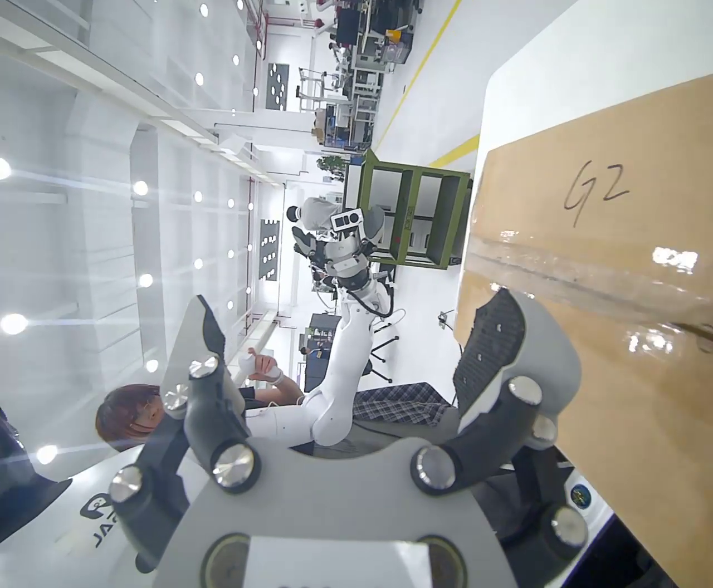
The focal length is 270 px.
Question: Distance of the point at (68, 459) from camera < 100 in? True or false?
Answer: false

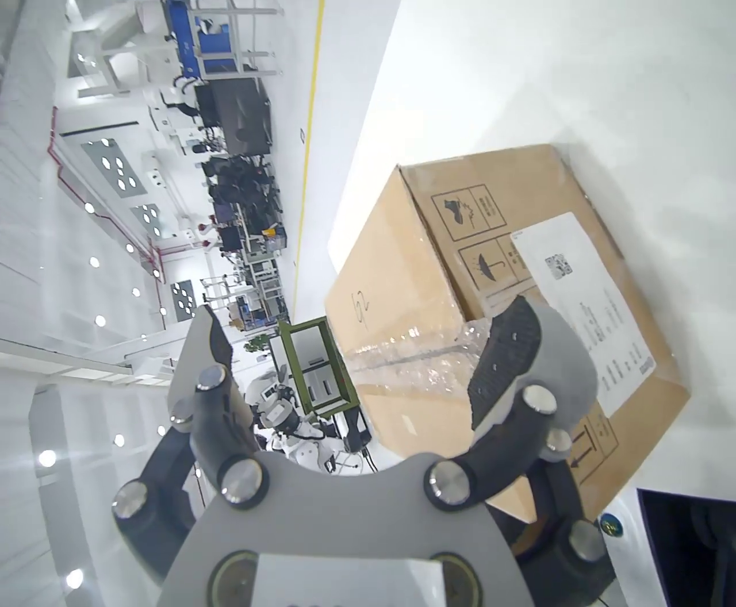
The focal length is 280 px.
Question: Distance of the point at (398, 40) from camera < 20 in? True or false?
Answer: true

